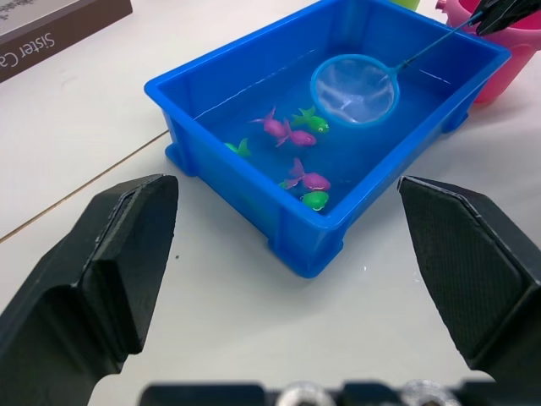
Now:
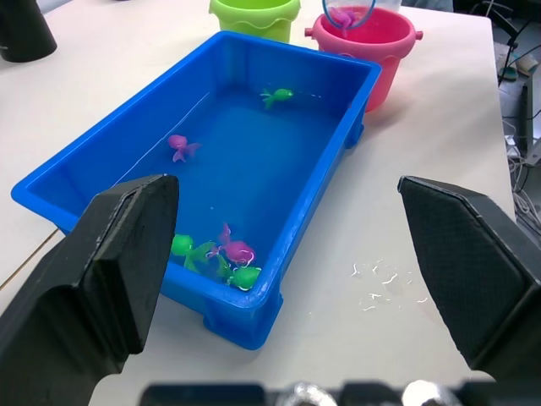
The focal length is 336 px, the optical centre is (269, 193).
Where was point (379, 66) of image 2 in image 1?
[508, 53]
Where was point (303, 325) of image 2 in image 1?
[355, 274]
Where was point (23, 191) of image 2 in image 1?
[153, 87]
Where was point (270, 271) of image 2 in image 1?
[341, 210]
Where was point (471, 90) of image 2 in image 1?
out of view
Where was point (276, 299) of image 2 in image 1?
[338, 243]
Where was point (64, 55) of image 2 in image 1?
out of view
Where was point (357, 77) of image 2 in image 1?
[479, 60]
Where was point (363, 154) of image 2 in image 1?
[459, 141]
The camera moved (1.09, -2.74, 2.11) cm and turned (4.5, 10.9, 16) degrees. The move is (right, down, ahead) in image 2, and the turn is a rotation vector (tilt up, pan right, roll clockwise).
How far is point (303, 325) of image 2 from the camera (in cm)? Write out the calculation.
Same point in image 1: (355, 274)
Lens distortion: small
Without the rotation = (355, 274) rotated by (-4.5, -10.9, -16) degrees = (313, 281)
Parallax in y = 281 - 325 = -44 px
Pixels from centre = 281 - 193 = 88 px
Depth = (focal length × move down - pixels from centre × move ahead) / parallax = (336 × (-2.74) - 88 × 2.11) / (-44) = (-920.64 - 185.68) / (-44) = -1106.32 / (-44) = 25.1 cm
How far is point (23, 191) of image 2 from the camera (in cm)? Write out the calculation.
Same point in image 1: (153, 87)
Lens distortion: small
Without the rotation = (153, 87) rotated by (-4.5, -10.9, -16) degrees = (55, 154)
Parallax in y = 154 - 191 = -37 px
Pixels from centre = 154 - 193 = -39 px
Depth = (focal length × move down - pixels from centre × move ahead) / parallax = (336 × (-2.74) - (-39) × 2.11) / (-37) = (-920.64 - (-82.29)) / (-37) = -838.35 / (-37) = 22.7 cm
